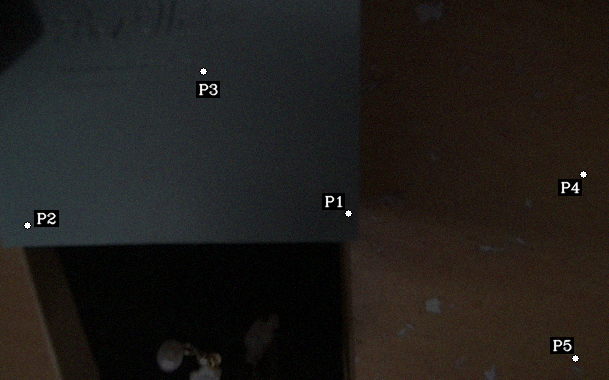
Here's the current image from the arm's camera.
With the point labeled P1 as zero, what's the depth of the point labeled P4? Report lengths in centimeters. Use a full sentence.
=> The depth gap between the point labeled P1 and the farther point labeled P4 is 3.9cm.
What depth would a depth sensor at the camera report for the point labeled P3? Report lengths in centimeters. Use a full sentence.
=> Seen from the camera, the point labeled P3 lies at a depth of 6.9cm.
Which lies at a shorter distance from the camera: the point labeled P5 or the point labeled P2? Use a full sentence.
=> Comparing the point labeled P5 and the point labeled P2, the smaller distance from the camera belongs to the point labeled P2.
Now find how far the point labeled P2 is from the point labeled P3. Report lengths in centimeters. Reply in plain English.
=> Straight-line distance, the point labeled P3 to the point labeled P2: 5.8cm.
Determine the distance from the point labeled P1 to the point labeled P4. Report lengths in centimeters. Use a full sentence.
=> A string stretched from the point labeled P1 to the point labeled P4 would measure 8.3cm.
